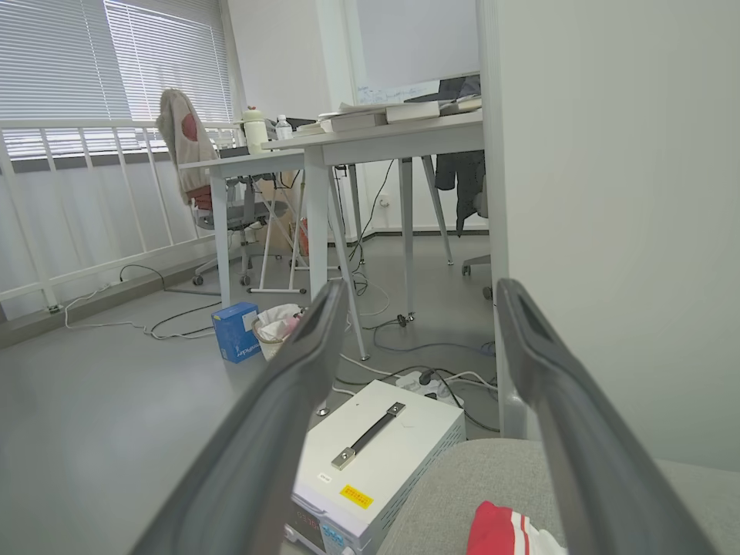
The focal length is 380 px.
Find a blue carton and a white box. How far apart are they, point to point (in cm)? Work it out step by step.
Blue carton: pixel (235, 332), depth ≈ 143.5 cm
White box: pixel (376, 455), depth ≈ 69.7 cm
Gap across the image ≈ 60.4 cm
Depth gap = 143.5 − 69.7 = 73.8 cm
Straight-line distance = √(gap across the image² + depth gap²) = √(60.4² + 73.8²) = 95.4 cm
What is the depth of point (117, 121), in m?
2.236
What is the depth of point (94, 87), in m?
2.120
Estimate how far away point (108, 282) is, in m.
2.308
